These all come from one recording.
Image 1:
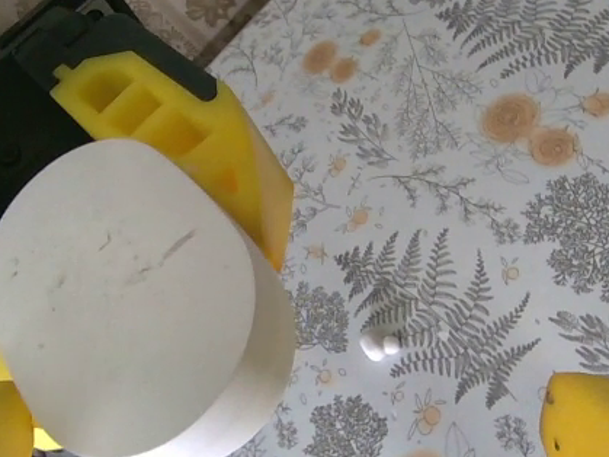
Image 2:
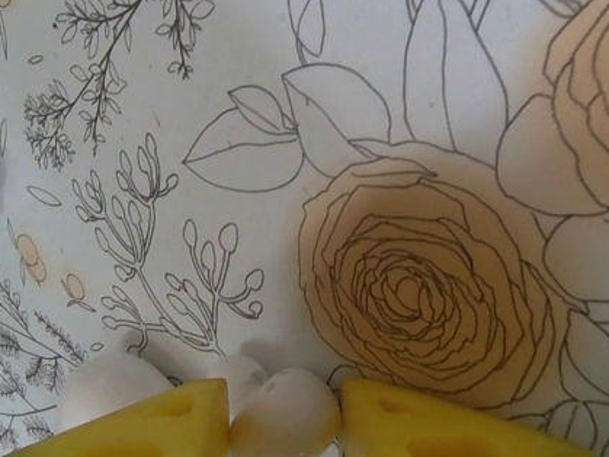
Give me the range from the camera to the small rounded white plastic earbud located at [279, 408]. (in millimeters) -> About 91 millimeters
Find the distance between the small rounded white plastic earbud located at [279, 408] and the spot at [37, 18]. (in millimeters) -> About 88 millimeters
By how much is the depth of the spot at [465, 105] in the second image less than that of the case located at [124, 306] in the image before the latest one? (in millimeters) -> 22 millimeters
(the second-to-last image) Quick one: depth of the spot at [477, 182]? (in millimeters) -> About 400 millimeters
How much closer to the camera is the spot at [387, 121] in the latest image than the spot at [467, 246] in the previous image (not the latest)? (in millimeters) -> 311 millimeters
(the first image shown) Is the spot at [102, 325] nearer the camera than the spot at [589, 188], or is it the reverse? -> The spot at [102, 325]
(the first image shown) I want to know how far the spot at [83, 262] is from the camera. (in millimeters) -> About 93 millimeters
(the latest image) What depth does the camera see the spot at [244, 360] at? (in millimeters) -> About 104 millimeters
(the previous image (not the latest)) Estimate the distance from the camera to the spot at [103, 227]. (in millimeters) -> About 95 millimeters
